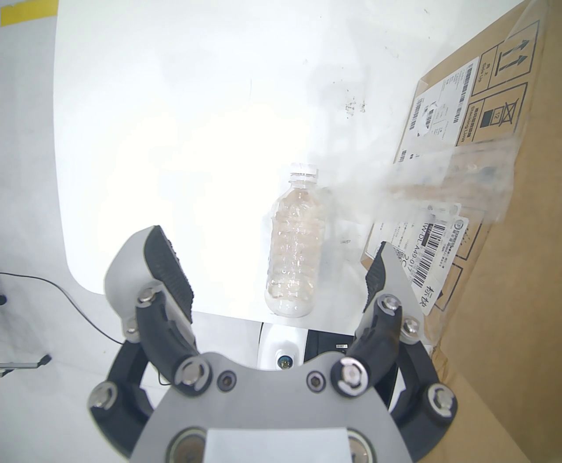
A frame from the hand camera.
Prompt: how far between the point at (412, 396) and the point at (380, 62)
Report lengths in cm.
Response: Just about 30.9 centimeters.

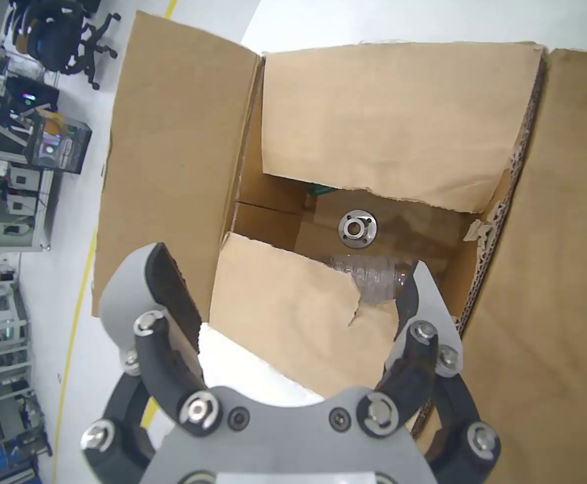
Prompt: how far between the round metal flange at pixel (358, 228) and the point at (430, 340)
Report lengths in cm.
Response: Just about 28.5 centimeters.

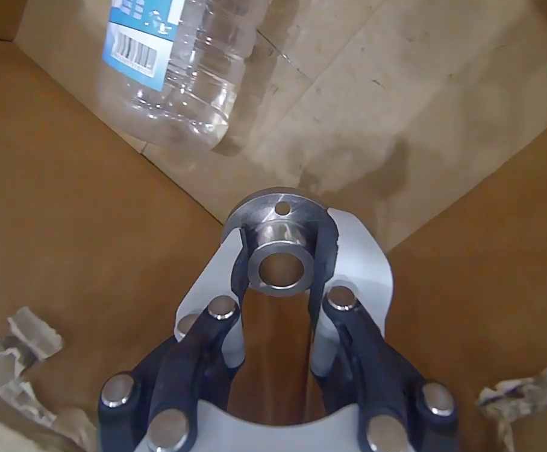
Prompt: how far between the small flanged metal bushing at pixel (278, 247) and the point at (307, 121)
Report lengths in cm.
Response: Just about 9.0 centimeters.

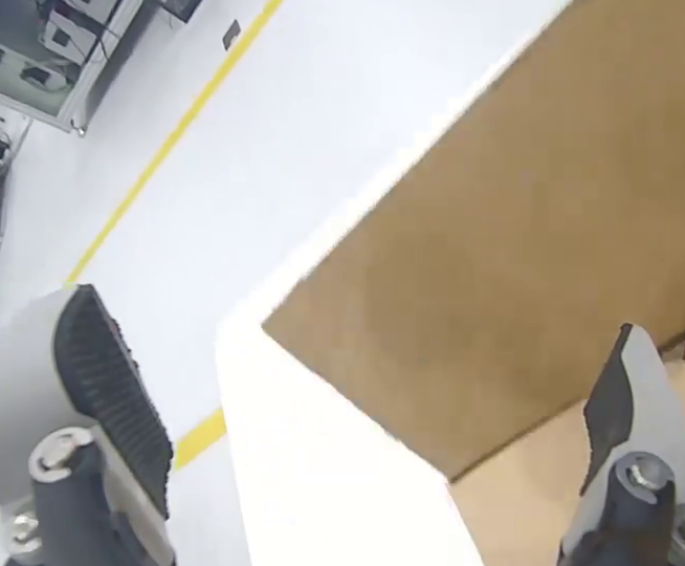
Prompt: how far between the point at (405, 199) and the point at (330, 547)
Report lengths in cm.
Response: Just about 41.1 centimeters.

